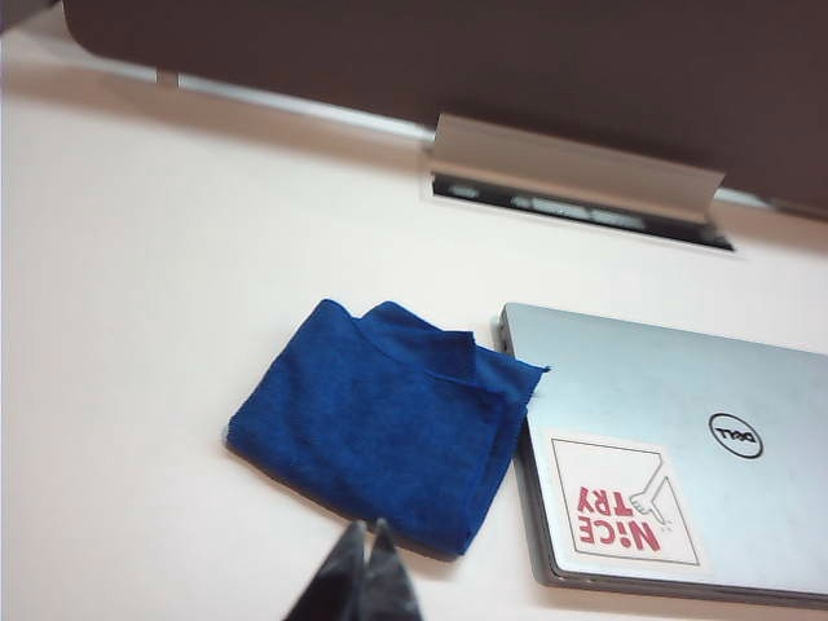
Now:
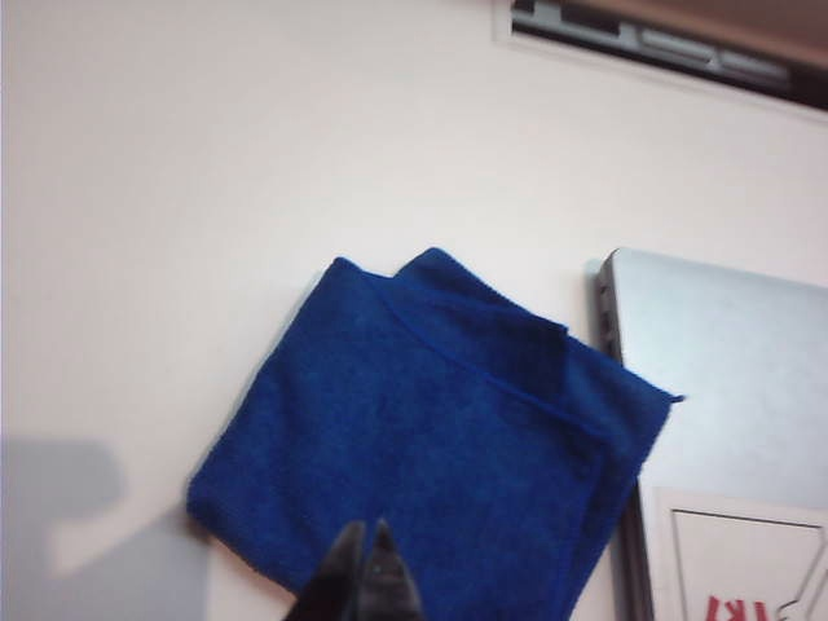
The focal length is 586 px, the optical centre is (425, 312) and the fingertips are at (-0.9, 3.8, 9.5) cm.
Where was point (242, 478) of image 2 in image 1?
[264, 414]
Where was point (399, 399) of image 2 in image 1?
[365, 380]
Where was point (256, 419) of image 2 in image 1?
[272, 384]
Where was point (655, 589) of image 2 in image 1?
[542, 480]
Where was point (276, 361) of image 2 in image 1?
[285, 354]
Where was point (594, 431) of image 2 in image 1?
[494, 391]
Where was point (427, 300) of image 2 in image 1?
[383, 330]
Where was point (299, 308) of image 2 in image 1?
[300, 325]
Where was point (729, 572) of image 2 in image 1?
[594, 475]
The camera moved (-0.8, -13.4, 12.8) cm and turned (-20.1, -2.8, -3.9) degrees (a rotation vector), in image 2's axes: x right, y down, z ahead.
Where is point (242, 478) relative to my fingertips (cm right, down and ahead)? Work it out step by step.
In image 1: (264, 414)
Lens distortion: small
With the camera's turn undone = (264, 414) rotated by (20.1, 2.8, 3.9) degrees = (295, 196)
Parallax in y = 196 - 478 = -282 px
Pixels from centre = 196 - 312 = -116 px
Depth = (focal length × move down - pixels from centre × move ahead) / parallax = (586 × (-13.4) - (-116) × 12.8) / (-282) = (-7852.4 - (-1484.8)) / (-282) = -6367.6 / (-282) = 22.6 cm
Right of the camera = (x - centre x) × depth / focal length = (242 - 425) × 22.6 / 586 = -7.1 cm
Down from the camera = (y - centre y) × depth / focal length = (478 - 312) × 22.6 / 586 = 6.4 cm
Offset = (right, down, depth) - fingertips = (-7.1, 6.4, 22.6) - (-0.9, 3.8, 9.5) = (-6.2, 2.6, 13.1) cm
Between the fingers? no
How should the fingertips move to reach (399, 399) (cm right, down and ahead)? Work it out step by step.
In image 1: (365, 380)
Lens distortion: small
With the camera's turn undone = (365, 380) rotated by (20.1, 2.8, 3.9) degrees = (396, 168)
Parallax in y = 168 - 399 = -231 px
Pixels from centre = 168 - 312 = -144 px
Depth = (focal length × move down - pixels from centre × move ahead) / parallax = (586 × (-13.4) - (-144) × 12.8) / (-231) = (-7852.4 - (-1843.2)) / (-231) = -6009.2 / (-231) = 26.0 cm
Right of the camera = (x - centre x) × depth / focal length = (399 - 425) × 26.0 / 586 = -1.2 cm
Down from the camera = (y - centre y) × depth / focal length = (399 - 312) × 26.0 / 586 = 3.9 cm
Offset = (right, down, depth) - fingertips = (-1.2, 3.9, 26.0) - (-0.9, 3.8, 9.5) = (-0.3, 0.1, 16.5) cm
Between the fingers? no
